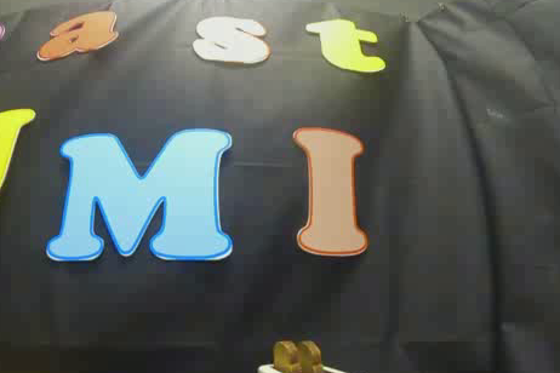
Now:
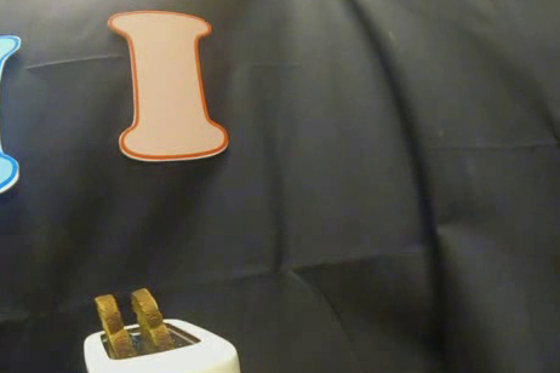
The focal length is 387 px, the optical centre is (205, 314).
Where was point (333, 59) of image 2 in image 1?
[449, 183]
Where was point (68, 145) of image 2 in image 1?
[261, 231]
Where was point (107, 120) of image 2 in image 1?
[288, 216]
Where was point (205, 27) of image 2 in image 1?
[360, 147]
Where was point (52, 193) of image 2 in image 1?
[245, 262]
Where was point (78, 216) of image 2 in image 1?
[264, 283]
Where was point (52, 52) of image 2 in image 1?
[252, 152]
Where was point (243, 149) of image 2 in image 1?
[376, 249]
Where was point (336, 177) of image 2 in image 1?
[439, 277]
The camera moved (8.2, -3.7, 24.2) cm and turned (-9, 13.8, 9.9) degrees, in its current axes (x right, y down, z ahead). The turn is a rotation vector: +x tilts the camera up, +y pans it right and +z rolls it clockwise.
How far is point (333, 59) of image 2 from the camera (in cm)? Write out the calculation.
Same point in image 1: (449, 183)
Lens distortion: too large to triangulate
Depth ≈ 48.7 cm
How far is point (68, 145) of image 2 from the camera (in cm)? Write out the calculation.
Same point in image 1: (261, 231)
Lens distortion: too large to triangulate
Depth ≈ 45.4 cm
